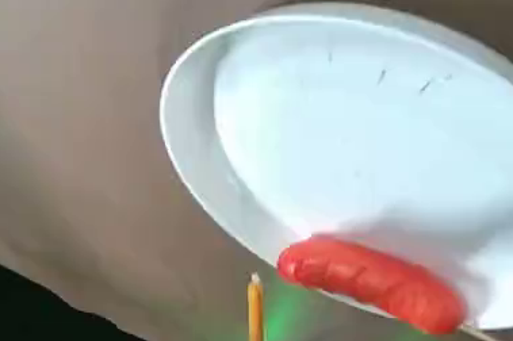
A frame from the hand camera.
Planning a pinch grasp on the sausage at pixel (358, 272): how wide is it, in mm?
26 mm
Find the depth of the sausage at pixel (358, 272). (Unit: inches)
10.1 in
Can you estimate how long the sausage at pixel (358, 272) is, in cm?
9.5 cm
